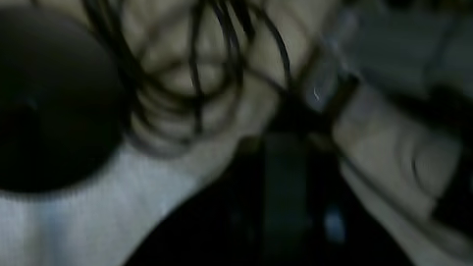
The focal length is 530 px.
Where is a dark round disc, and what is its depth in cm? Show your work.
Position in the image: (24, 102)
Edges: (19, 4), (19, 192)
Size in pixels = 192 - 4 = 188 px
Real size ≈ 23.9 cm
Depth = focal length * real size / size in pixels = 530 * 23.9 / 188 = 67.4 cm
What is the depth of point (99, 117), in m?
0.706
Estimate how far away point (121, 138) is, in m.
0.723
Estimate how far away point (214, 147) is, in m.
0.797
